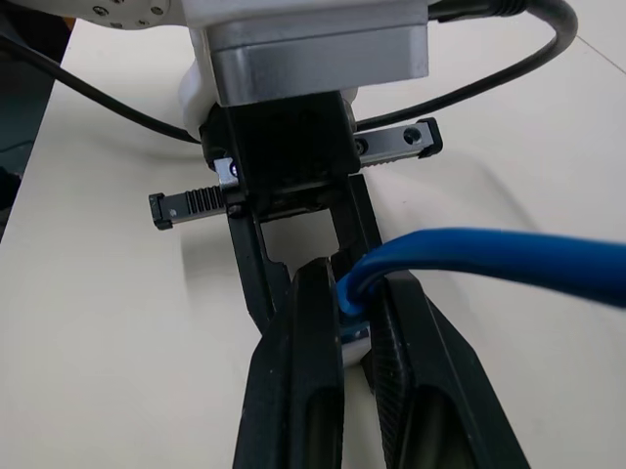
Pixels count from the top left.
Operator: Depth order question: does the spot at pixel column 289, row 199 come after the spot at pixel column 280, row 57 going away from the camera? True or false?
Robot: true
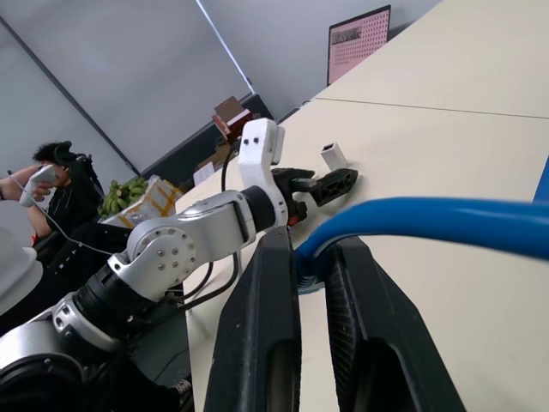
Operator: Depth order question: does the spot at pixel column 420, row 322 come after the spot at pixel column 134, row 344 going away from the camera? True or false?
Robot: false
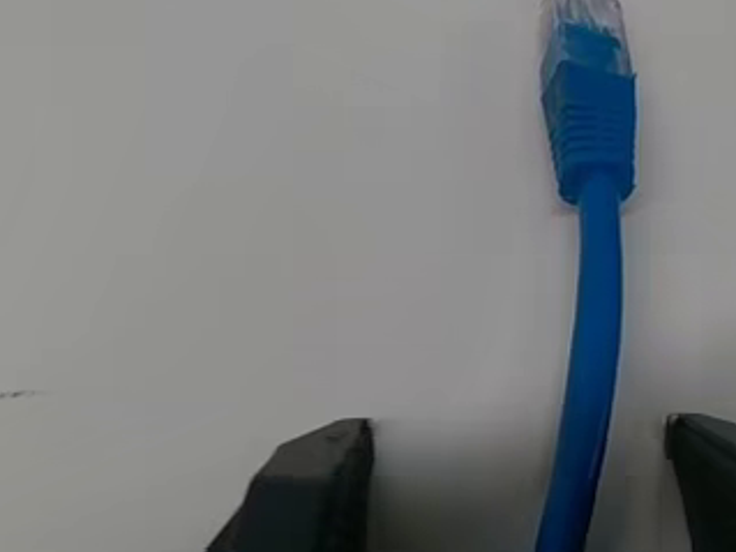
Operator: Depth order question: does the spot at pixel column 457, row 79 come after the spot at pixel column 404, row 426 going away from the camera? True or false?
Robot: true
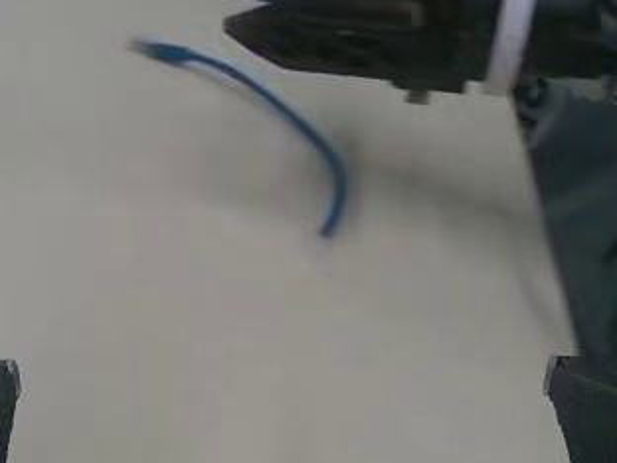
Operator: Depth order question: does the spot at pixel column 352, row 380 come after the spot at pixel column 511, row 228 going away from the camera? True or false?
Robot: false
